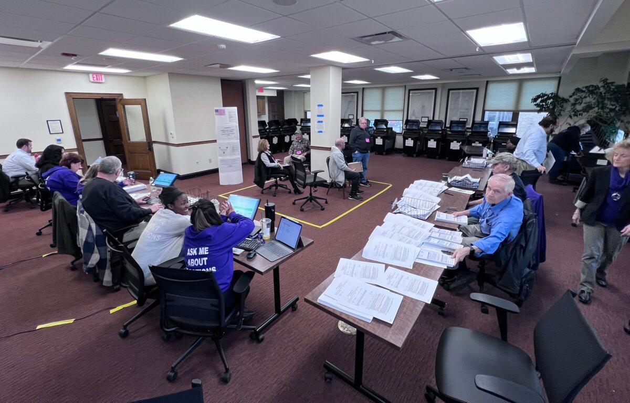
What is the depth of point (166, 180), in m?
3.895
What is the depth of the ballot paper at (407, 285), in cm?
174.5
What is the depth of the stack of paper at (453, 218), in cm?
269.5
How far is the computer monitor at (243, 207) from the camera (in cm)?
267.4
